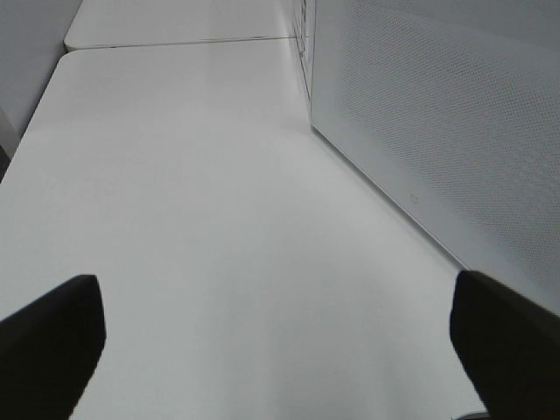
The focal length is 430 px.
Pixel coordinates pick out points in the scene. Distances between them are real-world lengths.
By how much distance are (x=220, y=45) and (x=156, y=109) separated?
0.429 ft

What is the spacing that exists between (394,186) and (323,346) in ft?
0.468

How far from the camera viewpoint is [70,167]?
0.404 meters

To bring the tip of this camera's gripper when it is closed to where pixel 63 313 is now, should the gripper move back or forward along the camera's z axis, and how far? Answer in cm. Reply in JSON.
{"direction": "back", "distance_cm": 2.2}

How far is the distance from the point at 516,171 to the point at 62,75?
479 mm

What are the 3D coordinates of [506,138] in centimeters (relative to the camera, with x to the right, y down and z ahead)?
(12.5, -2.9, 23.9)

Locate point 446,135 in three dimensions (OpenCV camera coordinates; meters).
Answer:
(0.108, -0.036, 0.278)

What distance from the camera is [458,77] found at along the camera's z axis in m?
0.252

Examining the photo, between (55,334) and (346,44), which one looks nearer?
(55,334)

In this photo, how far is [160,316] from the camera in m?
0.302

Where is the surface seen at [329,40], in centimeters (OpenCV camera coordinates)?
(4.1, -12.0, 34.6)

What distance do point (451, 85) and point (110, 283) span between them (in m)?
0.270

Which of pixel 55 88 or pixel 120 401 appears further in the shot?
pixel 55 88

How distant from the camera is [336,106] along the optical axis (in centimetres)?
37.9

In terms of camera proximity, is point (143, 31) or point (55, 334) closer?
point (55, 334)

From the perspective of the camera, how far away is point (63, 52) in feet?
1.776

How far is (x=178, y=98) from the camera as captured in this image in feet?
1.525

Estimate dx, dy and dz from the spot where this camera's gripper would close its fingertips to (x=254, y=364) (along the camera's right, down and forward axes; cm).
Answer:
(-1.5, 7.9, 15.6)

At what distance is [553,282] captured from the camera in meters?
0.250

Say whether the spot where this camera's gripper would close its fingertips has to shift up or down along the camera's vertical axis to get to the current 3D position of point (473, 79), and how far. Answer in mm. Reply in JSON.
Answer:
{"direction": "up", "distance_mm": 94}

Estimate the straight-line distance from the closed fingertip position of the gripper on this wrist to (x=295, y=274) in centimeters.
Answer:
20.0

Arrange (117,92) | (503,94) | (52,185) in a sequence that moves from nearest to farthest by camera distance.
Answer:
(503,94) → (52,185) → (117,92)

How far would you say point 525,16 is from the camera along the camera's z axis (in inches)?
8.00

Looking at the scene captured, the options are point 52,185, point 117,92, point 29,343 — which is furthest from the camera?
point 117,92

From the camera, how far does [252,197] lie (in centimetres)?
36.9

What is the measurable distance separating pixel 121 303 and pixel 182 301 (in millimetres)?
44
